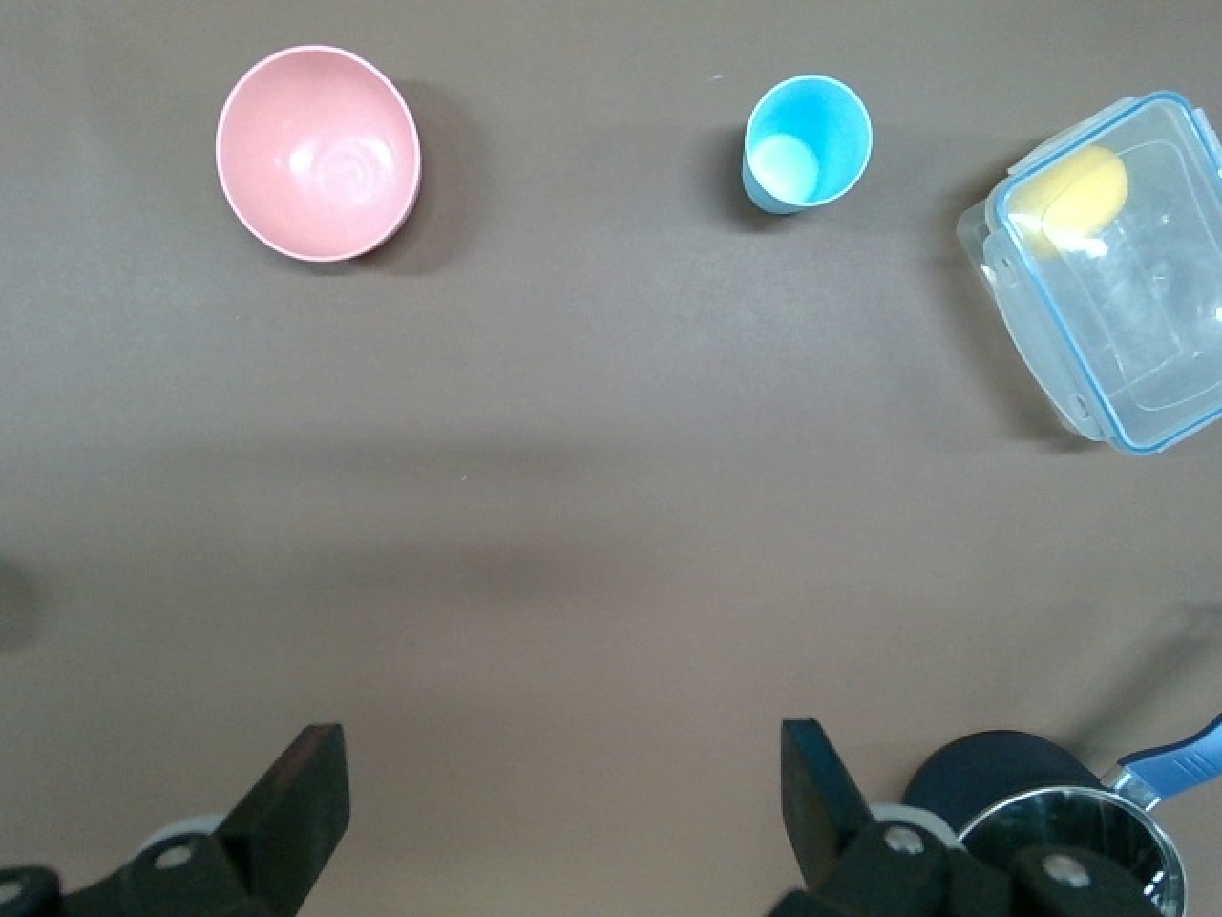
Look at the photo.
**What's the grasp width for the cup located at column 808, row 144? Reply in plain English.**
My estimate is 85 mm.

